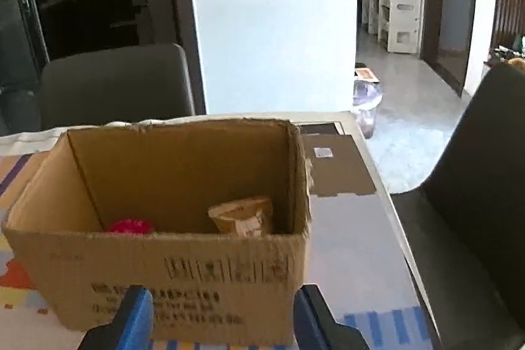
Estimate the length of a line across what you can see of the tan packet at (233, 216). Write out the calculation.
Physical span ≈ 6.3 cm
Endpoints: (209, 216), (271, 216)
Apparent span = 271 - 209 = 62 px
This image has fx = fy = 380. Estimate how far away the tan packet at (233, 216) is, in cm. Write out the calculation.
Depth = focal length * physical span / apparent span = 380 * 6.3 / 62 = 38.6 cm
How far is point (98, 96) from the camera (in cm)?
79.6
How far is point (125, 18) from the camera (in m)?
3.090
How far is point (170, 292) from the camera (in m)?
0.273
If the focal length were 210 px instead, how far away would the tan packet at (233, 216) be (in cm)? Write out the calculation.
Depth = focal length * physical span / apparent span = 210 * 6.3 / 62 = 21.3 cm
